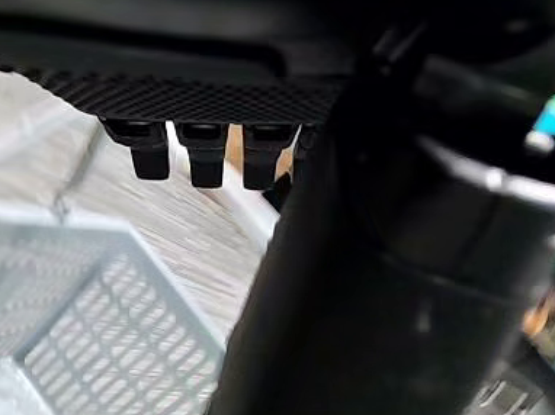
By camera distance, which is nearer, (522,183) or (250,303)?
(522,183)

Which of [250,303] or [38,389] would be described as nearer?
[250,303]

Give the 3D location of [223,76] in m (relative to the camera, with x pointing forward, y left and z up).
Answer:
(0.065, 0.008, 0.019)

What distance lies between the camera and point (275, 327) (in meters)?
0.068

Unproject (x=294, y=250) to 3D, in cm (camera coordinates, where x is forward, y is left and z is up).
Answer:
(6.4, -0.2, -0.6)

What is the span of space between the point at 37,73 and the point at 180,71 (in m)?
0.025

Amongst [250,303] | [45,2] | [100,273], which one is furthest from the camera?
[100,273]

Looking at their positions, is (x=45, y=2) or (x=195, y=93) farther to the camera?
(x=195, y=93)

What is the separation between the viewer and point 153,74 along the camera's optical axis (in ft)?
0.222

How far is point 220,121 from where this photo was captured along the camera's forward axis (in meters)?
0.088

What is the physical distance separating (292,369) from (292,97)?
4.3 centimetres

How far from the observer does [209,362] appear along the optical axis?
403mm

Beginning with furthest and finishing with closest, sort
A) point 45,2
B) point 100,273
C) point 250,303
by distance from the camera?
point 100,273 → point 250,303 → point 45,2

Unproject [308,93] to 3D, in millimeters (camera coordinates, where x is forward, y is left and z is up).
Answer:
(70, -5, 18)

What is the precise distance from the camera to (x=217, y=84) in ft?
0.229

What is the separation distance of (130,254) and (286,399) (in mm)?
379

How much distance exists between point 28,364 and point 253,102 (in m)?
0.473

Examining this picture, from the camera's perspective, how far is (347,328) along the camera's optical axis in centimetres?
6.2

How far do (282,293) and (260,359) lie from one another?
0.013 m

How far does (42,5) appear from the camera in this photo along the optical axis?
0.050m

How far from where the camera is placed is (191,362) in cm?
40.5

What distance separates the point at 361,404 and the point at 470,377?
16 mm

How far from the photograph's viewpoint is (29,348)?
1.411ft
